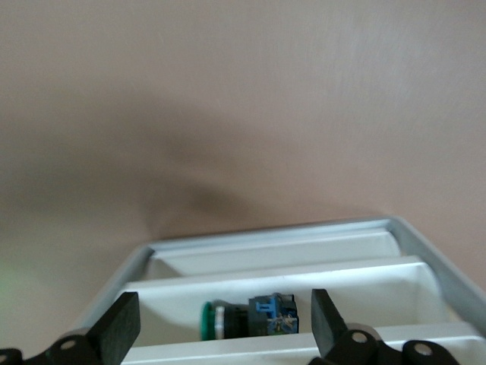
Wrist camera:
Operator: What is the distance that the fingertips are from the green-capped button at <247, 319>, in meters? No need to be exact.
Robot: About 0.10 meters straight-line.
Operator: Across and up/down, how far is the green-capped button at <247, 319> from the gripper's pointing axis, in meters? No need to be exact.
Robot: It's 0.01 meters to the right and 0.06 meters down.
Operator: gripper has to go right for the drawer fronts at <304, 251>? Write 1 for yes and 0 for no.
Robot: 1
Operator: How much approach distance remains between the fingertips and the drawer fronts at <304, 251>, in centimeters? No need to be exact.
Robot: Around 14 centimeters to go.
